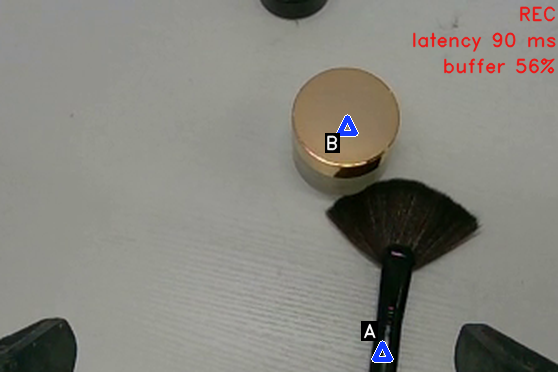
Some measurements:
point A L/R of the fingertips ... right
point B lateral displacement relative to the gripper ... right by 3.4 cm
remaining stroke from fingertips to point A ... 9.7 cm
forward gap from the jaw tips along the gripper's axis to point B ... 17.8 cm
